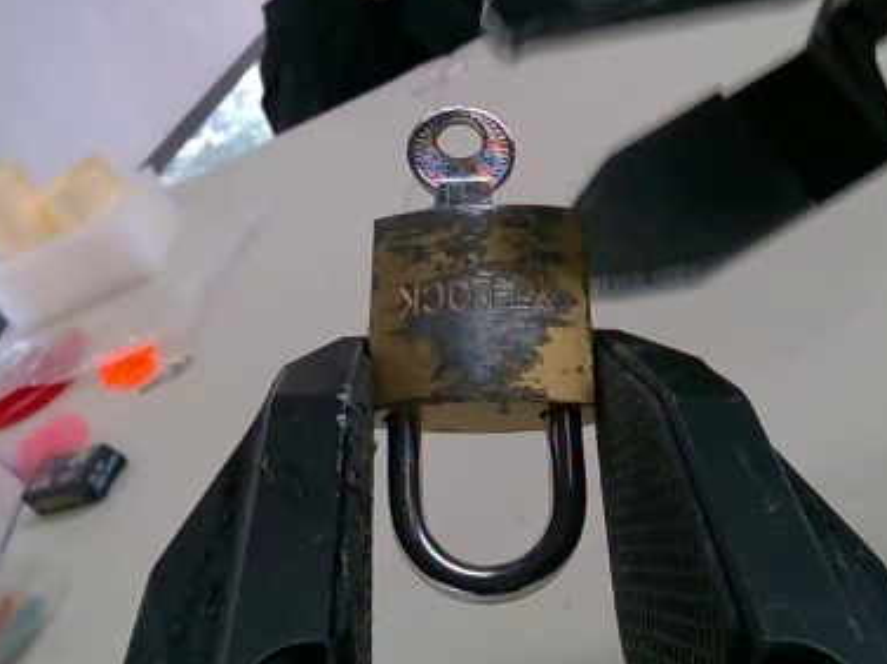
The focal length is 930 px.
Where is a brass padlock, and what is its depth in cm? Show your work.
Location: (478, 283)
Endpoints: (469, 108), (495, 599)
Apparent span = √((495 - 469)² + (599 - 108)²) = 492 px
True span ≈ 5.8 cm
Depth = focal length × true span / apparent span = 930 × 5.8 / 492 = 11.0 cm
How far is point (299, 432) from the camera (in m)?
0.075
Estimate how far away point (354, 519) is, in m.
0.070
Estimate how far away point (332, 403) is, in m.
0.079
